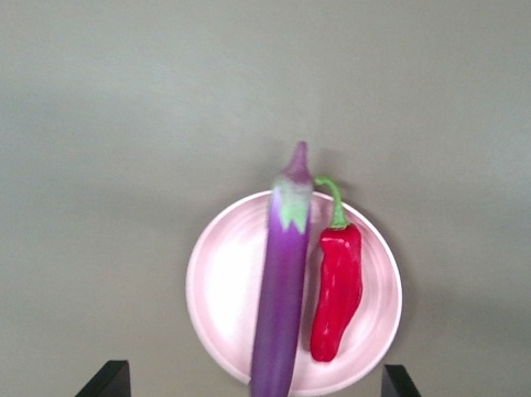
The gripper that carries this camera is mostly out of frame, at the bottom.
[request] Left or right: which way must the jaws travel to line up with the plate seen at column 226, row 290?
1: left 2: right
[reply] 1
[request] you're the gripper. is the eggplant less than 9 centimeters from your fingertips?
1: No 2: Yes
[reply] 1
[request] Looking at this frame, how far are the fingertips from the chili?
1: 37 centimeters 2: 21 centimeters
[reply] 2
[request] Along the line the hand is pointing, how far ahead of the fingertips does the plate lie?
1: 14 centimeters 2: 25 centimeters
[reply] 2
